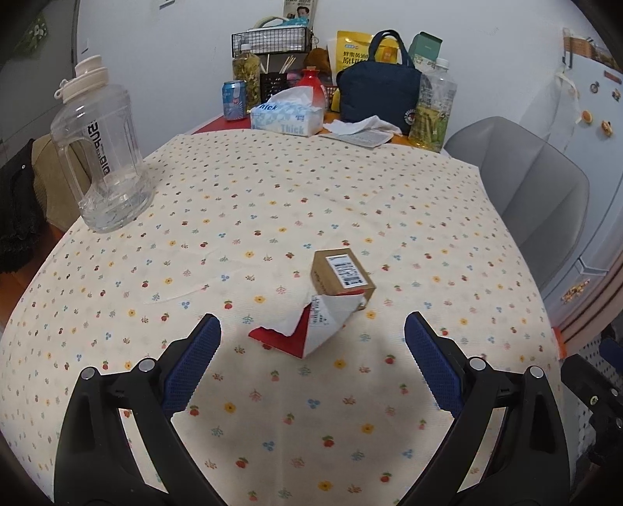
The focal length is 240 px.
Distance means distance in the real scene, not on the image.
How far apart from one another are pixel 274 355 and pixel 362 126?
515 mm

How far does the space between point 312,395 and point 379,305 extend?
0.293ft

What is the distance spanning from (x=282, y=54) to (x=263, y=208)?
674 millimetres

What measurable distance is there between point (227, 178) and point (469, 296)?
13.20 inches

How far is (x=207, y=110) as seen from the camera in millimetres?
824

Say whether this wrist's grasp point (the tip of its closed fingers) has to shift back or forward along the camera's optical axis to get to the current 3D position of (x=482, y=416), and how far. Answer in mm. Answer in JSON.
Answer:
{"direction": "back", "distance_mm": 91}

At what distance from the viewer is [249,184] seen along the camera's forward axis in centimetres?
30.7

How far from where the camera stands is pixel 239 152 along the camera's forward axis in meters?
0.382

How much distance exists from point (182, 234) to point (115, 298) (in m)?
0.101

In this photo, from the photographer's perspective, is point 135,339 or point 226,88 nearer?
point 135,339

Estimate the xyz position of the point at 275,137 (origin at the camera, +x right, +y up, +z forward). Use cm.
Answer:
(-7.0, 22.1, 43.6)

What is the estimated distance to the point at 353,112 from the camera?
52.1 cm

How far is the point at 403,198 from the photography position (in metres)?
0.305

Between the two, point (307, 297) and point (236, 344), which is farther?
point (307, 297)

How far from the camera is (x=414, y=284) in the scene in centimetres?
20.3

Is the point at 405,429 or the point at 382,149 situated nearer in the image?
the point at 405,429

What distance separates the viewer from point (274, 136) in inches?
17.36

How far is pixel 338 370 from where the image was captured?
147 millimetres

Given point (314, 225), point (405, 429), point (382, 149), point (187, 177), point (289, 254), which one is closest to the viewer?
point (405, 429)

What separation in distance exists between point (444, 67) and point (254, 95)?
533mm

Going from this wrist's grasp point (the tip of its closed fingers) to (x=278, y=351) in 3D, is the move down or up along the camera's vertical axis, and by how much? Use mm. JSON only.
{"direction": "down", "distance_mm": 36}

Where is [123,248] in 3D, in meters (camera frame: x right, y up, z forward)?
(-0.215, 0.001, 0.212)

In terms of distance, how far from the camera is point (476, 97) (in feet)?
2.128

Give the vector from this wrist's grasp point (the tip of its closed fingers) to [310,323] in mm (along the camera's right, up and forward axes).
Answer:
(0, -13, 20)

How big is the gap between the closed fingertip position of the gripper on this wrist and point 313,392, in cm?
5.8

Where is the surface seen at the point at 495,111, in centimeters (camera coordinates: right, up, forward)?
(77.8, 58.3, 65.7)

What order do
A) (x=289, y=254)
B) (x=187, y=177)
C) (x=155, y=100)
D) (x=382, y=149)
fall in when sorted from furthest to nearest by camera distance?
1. (x=155, y=100)
2. (x=382, y=149)
3. (x=187, y=177)
4. (x=289, y=254)
